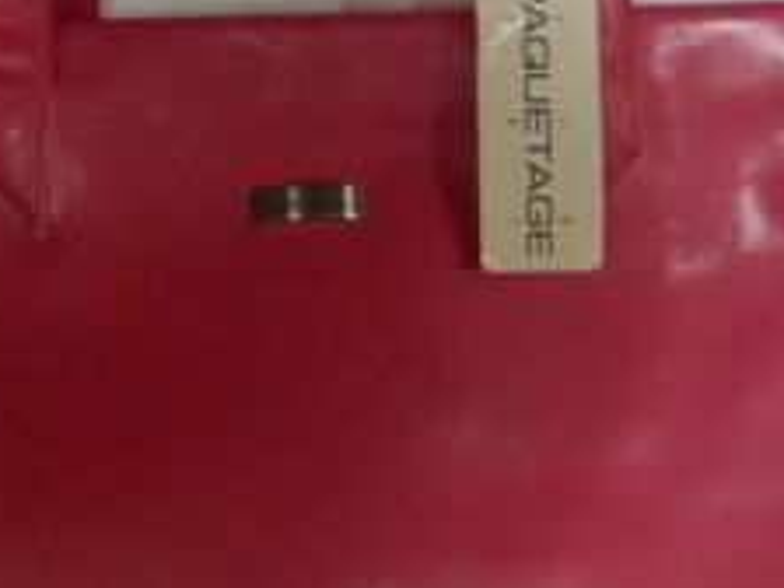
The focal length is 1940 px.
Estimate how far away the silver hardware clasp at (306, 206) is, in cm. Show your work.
Endpoints: (249, 206), (365, 200)
Real span ≈ 3.6 cm
Span in the image = sqrt((365 - 249)^2 + (206 - 200)^2) = 116 px
Depth = focal length * real span / span in the image = 1940 * 3.6 / 116 = 60.2 cm
